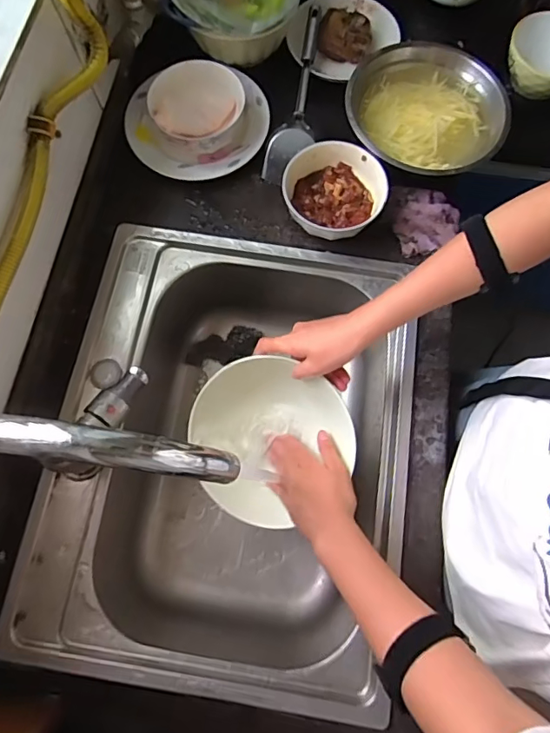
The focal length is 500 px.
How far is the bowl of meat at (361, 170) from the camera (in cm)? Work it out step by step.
Opposite edges: (281, 190), (388, 190)
True size ≈ 15.0 cm
Size in pixels = 388 - 281 = 107 px
Depth = focal length * true size / size in pixels = 500 * 15.0 / 107 = 70.1 cm
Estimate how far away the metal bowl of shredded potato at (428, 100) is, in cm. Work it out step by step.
Opposite edges: (344, 108), (511, 108)
True size ≈ 24.6 cm
Size in pixels = 511 - 344 = 167 px
Depth = focal length * true size / size in pixels = 500 * 24.6 / 167 = 73.7 cm
